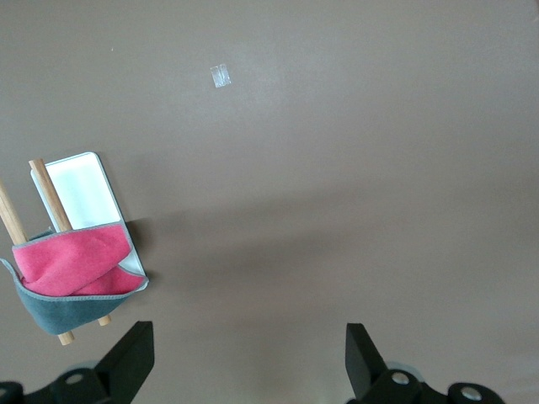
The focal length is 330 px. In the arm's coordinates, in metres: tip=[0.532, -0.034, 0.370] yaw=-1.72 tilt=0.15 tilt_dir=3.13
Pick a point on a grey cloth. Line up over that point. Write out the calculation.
Grey cloth: at (59, 315)
Where the gripper would land: (260, 189)
Gap right in the picture ≈ -0.261 m
Gap up in the picture ≈ -0.129 m
Picture right, in the arm's axes = (cos(yaw), sin(yaw)) = (cos(-1.72), sin(-1.72)) = (-0.149, -0.989)
Picture up, in the arm's axes = (-sin(yaw), cos(yaw)) = (0.989, -0.149)
Move = gap right * picture right + gap up * picture up = -0.261 * (-0.149, -0.989) + (-0.129) * (0.989, -0.149) = (-0.089, 0.277) m
Goal = tip + move = (0.532, -0.034) + (-0.089, 0.277) = (0.443, 0.243) m
Length of the move = sqrt((-0.089)^2 + 0.277^2) = 0.291 m
Lined up before moving (within 0.02 m)? 0.291 >= 0.02, so no
